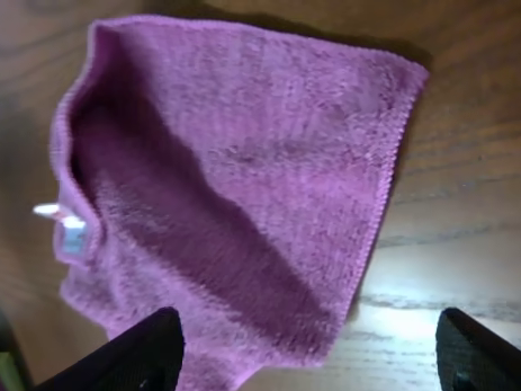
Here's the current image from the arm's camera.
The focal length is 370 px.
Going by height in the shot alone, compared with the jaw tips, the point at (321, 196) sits higher.
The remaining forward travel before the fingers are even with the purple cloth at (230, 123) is 0.10m.
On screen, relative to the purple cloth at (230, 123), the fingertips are lower.
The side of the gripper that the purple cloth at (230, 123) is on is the left.
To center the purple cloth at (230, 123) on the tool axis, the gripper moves 0.04m left and 0.03m up.
